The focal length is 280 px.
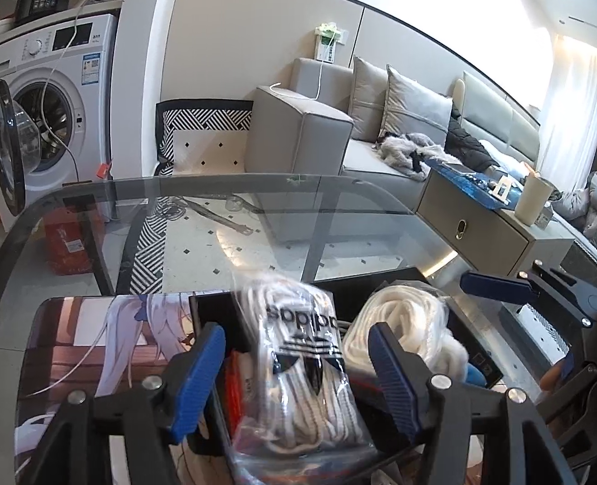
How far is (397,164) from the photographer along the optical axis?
3.560 feet

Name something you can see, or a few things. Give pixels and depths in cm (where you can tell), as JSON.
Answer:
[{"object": "black logo", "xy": [308, 360], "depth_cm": 12.7}, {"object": "low cabinet", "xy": [480, 225], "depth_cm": 66.2}, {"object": "glass table", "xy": [209, 194]}, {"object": "printed anime mat", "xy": [86, 343], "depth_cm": 16.8}, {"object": "box", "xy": [209, 311], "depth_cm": 15.5}, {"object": "grey sofa", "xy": [308, 126], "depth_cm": 81.3}]

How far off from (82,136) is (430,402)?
1.126m

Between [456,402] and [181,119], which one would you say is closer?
[456,402]

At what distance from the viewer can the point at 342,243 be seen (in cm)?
40.9

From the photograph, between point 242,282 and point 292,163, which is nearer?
point 242,282

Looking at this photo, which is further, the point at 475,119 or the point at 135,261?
the point at 475,119

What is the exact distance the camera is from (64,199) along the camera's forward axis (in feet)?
1.062

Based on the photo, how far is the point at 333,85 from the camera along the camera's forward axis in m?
1.345

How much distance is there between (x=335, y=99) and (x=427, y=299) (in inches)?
58.40

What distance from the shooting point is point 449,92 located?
167.3 cm

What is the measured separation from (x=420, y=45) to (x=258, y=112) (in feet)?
4.082

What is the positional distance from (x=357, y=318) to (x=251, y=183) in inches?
14.22

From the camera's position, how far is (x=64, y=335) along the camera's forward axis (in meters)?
0.165

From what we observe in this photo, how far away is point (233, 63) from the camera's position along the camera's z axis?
1.235m

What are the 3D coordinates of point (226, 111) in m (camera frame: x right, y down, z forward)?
(-0.392, -0.725, 1.375)

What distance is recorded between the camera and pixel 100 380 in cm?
14.9

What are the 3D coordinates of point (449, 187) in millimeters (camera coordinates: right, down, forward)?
(462, -174, 756)
